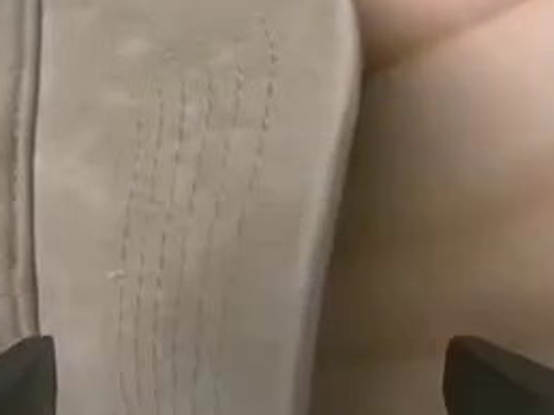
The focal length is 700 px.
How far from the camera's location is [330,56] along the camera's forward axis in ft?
0.378

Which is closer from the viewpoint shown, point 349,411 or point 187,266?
point 187,266

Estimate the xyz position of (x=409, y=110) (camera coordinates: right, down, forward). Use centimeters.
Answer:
(2.3, -1.7, 12.7)

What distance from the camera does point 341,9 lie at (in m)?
0.119

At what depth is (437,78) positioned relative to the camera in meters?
0.122

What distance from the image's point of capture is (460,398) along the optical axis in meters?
0.105

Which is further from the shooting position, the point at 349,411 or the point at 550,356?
the point at 349,411

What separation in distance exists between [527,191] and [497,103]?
1.5 centimetres

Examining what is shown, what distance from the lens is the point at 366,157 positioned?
0.135 m

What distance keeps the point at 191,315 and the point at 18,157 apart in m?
0.056

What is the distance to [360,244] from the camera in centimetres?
13.8

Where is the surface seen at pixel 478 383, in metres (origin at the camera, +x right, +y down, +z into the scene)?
(0.028, 0.025, 0.100)

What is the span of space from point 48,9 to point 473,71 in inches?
3.85

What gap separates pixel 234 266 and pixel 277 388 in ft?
0.068

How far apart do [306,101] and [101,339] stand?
0.061 m

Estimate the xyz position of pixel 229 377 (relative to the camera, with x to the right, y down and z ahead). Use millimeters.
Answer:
(-8, 29, 115)

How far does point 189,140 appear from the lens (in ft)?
0.403

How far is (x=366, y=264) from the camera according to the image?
0.137 meters

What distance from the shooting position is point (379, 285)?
0.136 metres

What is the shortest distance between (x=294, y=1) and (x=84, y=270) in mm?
64

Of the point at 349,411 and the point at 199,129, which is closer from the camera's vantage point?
the point at 199,129
